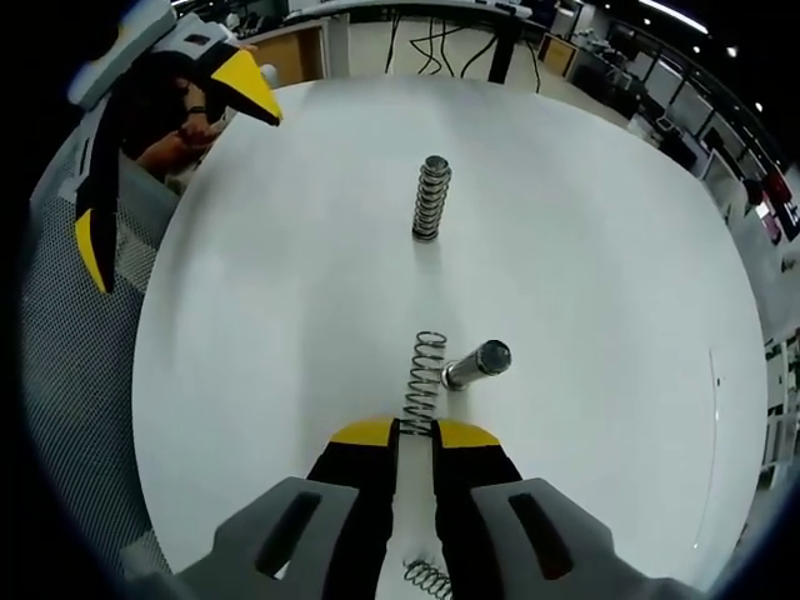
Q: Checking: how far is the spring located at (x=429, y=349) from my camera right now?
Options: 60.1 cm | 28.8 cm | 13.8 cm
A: 13.8 cm
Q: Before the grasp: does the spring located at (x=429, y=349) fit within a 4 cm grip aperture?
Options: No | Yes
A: Yes
